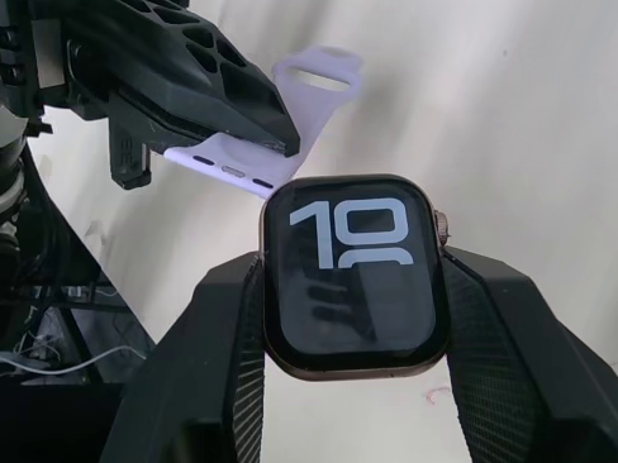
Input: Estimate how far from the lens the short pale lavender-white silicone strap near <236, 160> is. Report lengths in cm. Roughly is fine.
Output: 12 centimeters from the camera.
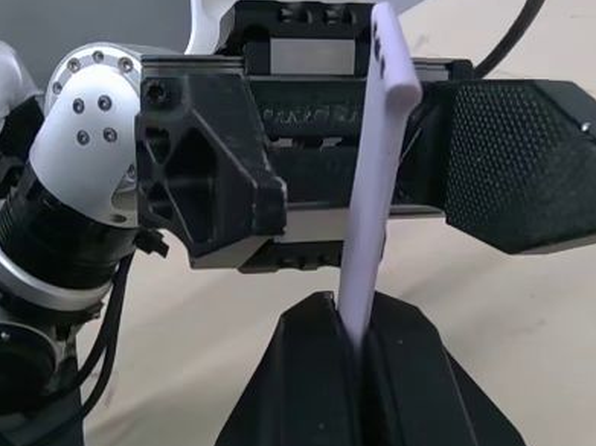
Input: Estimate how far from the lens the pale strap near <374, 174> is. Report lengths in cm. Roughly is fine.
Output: 7 centimeters from the camera.
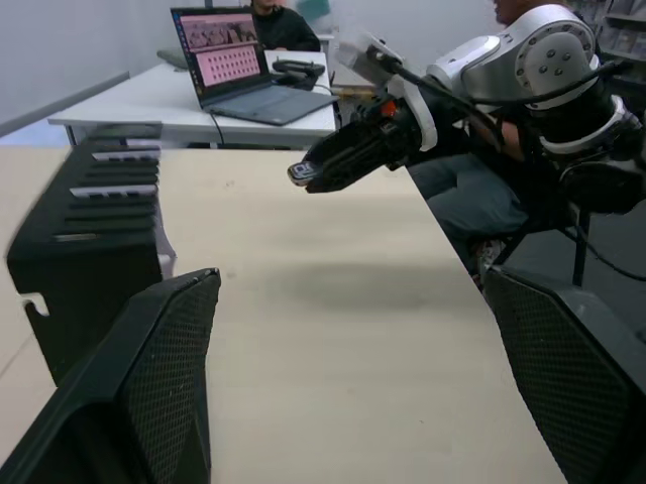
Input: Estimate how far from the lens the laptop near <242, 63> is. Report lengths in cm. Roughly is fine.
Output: 104 centimeters from the camera.
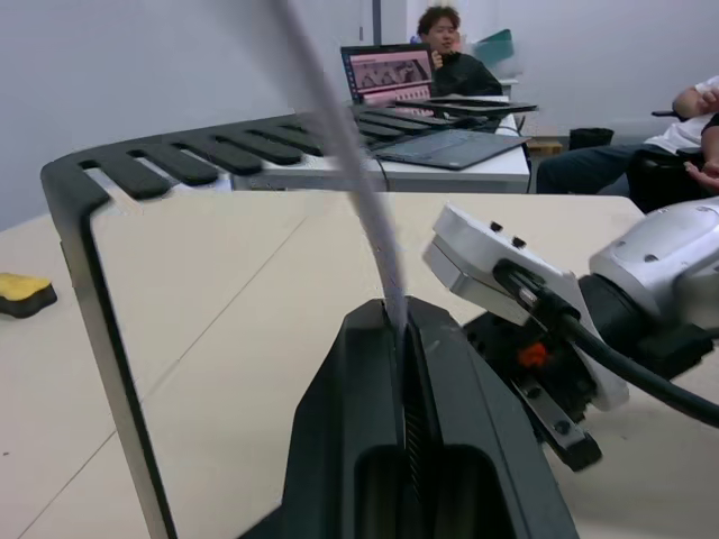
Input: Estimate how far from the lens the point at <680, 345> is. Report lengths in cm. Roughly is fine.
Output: 18 centimeters from the camera.
